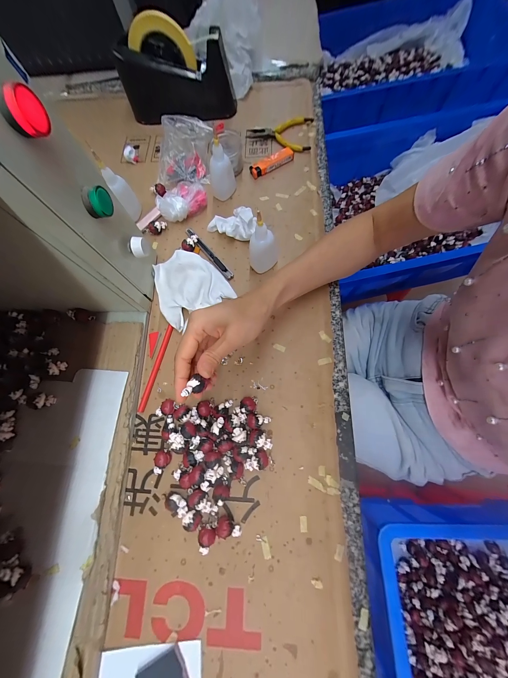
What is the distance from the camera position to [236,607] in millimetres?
254

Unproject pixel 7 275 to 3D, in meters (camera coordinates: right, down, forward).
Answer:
(-0.313, -0.080, 0.299)

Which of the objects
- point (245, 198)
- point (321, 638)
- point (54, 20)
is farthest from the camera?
point (54, 20)

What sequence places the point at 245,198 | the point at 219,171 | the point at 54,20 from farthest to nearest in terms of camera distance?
the point at 54,20
the point at 245,198
the point at 219,171

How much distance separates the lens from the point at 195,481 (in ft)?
0.872

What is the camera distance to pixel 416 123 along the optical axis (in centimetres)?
63.6

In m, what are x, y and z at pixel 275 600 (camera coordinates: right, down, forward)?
(0.023, 0.282, 0.255)

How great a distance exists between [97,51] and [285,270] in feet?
2.555

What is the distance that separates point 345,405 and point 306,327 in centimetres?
11.7

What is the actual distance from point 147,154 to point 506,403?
67.1 cm

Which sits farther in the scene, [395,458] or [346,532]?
[395,458]

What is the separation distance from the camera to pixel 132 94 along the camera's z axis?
0.473m

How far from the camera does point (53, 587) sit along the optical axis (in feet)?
0.829

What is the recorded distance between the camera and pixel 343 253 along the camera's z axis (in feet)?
1.000

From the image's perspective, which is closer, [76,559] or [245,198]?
[76,559]

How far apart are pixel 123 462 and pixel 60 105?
750 millimetres

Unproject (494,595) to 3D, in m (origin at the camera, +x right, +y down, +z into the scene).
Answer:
(0.429, 0.457, 0.419)

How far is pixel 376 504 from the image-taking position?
0.461 metres

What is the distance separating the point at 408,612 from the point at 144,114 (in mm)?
1094

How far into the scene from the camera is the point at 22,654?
0.238 metres

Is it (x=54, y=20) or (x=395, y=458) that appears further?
(x=54, y=20)

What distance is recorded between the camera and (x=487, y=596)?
418 mm

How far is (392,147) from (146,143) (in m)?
0.630
